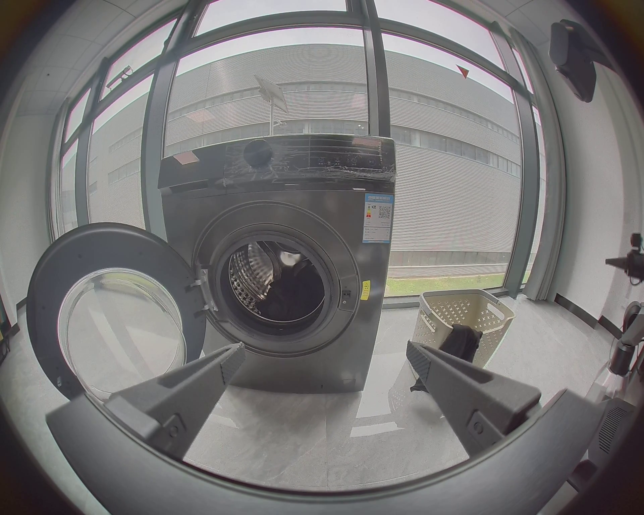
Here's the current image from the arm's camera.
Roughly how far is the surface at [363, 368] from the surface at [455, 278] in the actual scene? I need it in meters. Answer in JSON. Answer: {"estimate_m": 1.104}
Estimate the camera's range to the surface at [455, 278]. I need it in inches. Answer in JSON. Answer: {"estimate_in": 44.5}
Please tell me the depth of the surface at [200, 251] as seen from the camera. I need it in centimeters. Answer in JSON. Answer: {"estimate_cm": 39.6}
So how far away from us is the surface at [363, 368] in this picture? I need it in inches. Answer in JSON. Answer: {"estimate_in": 20.4}
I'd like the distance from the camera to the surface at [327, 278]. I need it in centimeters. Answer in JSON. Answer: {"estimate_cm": 41.7}
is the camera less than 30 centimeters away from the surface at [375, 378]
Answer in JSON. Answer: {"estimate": false}
